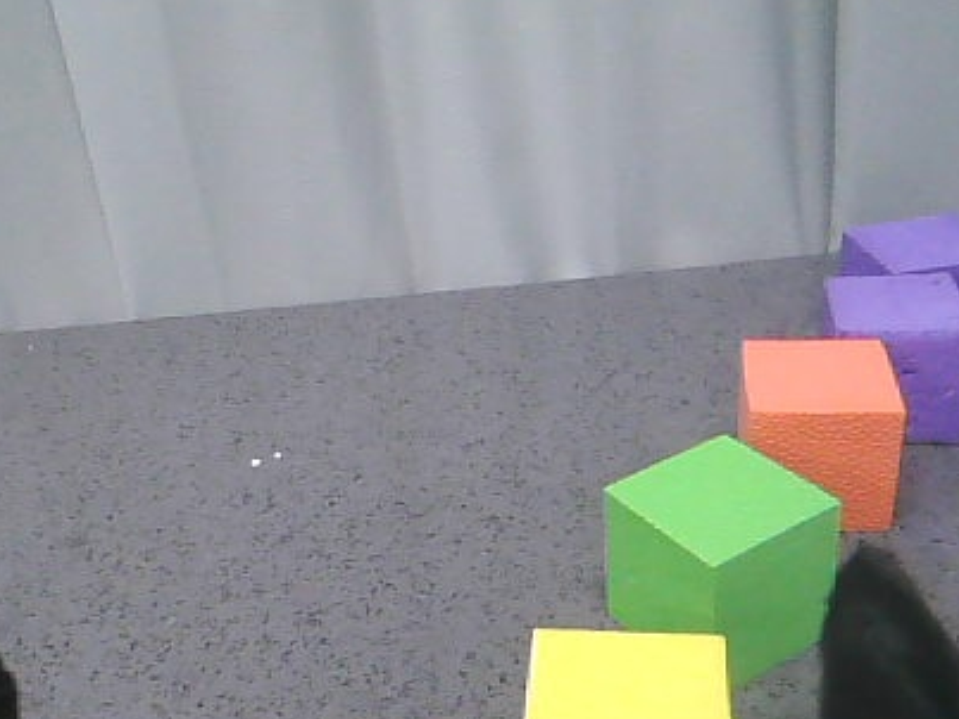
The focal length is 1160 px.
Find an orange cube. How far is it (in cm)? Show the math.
Pixel: (819, 403)
Opposite edges: (741, 434), (905, 434)
Apparent size = 905 − 741 = 164 px
Physical size ≈ 6.3 cm
Distance from the camera = focal length × physical size / apparent size = 1160 × 6.3 / 164 = 44.6 cm
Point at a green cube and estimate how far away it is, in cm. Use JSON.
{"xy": [719, 536], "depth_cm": 40.3}
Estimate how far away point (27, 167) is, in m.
0.705
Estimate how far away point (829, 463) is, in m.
0.478
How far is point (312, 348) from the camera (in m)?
0.696
